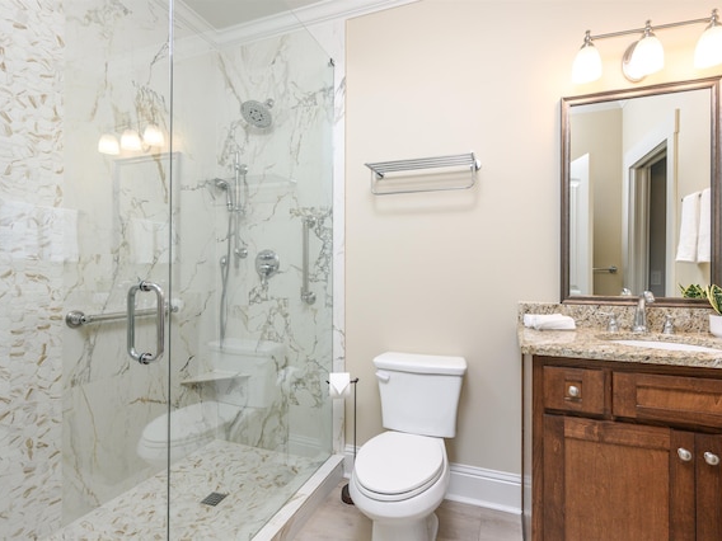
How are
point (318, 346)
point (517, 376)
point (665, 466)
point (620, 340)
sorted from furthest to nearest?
point (318, 346)
point (517, 376)
point (620, 340)
point (665, 466)

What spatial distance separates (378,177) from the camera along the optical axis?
2.06m

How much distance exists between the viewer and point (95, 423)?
1.65 meters

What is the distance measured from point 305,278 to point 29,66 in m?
1.42

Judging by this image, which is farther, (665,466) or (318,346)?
(318,346)

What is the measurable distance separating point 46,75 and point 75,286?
87 cm

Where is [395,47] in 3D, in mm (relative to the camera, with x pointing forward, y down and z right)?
(2028, -1217, 195)

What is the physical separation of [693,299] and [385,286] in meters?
1.38

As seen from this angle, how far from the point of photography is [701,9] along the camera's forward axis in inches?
59.5

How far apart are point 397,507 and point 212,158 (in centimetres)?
170

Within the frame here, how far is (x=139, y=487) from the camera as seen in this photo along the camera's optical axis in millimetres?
1659

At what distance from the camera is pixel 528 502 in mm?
1639

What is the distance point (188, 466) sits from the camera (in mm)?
1664

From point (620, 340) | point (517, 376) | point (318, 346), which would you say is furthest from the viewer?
point (318, 346)

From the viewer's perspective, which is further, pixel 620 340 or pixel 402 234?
pixel 402 234

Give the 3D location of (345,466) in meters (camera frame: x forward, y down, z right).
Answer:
(2.12, 1.11, -0.09)

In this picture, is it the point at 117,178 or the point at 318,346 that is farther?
the point at 318,346

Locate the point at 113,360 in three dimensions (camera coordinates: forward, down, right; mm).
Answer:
(1707, 396, -1088)

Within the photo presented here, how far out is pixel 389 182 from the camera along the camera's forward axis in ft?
6.68

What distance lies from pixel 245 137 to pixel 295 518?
70.9 inches

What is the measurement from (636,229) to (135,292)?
223cm

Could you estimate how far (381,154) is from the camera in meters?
2.05

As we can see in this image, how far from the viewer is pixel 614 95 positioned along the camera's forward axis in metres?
1.62
